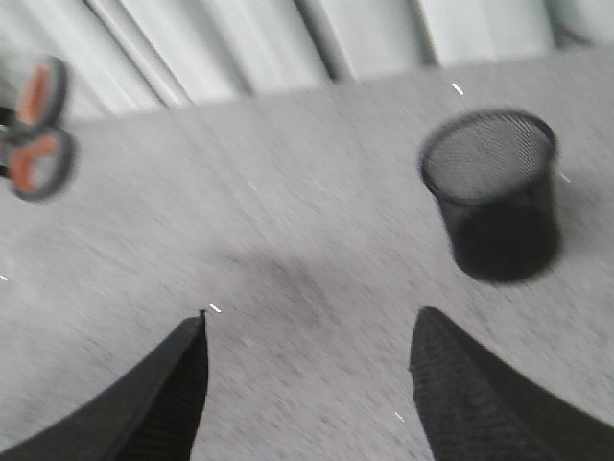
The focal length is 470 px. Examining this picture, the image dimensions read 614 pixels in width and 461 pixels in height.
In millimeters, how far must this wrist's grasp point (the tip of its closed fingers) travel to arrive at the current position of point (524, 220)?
242

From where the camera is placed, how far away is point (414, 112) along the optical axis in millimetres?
552

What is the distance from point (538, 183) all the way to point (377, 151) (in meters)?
0.26

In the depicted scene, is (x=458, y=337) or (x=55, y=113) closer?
(x=458, y=337)

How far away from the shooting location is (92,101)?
93.4 centimetres

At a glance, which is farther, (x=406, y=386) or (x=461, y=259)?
(x=461, y=259)

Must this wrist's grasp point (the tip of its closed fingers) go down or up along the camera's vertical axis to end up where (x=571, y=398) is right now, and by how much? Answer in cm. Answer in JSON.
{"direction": "down", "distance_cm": 7.7}

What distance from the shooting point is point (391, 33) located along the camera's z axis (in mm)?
599

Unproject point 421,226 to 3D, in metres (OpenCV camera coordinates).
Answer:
(0.101, 0.005, 0.429)

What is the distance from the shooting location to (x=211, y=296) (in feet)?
1.58

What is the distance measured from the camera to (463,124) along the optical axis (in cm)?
34.9

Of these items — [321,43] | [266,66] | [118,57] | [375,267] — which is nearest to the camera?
[375,267]

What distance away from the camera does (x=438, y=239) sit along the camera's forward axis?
411 millimetres

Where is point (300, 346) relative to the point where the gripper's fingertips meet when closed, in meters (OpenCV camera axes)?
(-0.009, 0.074, 0.278)

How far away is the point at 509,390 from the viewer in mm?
76

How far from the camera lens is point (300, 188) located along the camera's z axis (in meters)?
0.54

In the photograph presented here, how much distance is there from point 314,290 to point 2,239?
2.004ft

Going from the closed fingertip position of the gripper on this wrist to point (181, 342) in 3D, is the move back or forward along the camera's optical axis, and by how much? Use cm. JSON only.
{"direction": "back", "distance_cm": 2.1}

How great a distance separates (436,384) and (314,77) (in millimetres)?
641

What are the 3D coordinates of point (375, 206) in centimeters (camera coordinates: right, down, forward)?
(6.5, -1.5, 47.3)

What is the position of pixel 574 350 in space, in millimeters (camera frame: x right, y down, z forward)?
(171, 84, 307)

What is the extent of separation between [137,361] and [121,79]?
575 mm

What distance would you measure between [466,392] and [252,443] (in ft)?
1.04

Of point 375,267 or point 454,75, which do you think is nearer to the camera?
point 375,267

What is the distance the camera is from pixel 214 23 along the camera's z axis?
713 mm

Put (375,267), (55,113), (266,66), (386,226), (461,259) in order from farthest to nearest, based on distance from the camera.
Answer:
(266,66) → (386,226) → (375,267) → (461,259) → (55,113)

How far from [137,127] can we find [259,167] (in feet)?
1.19
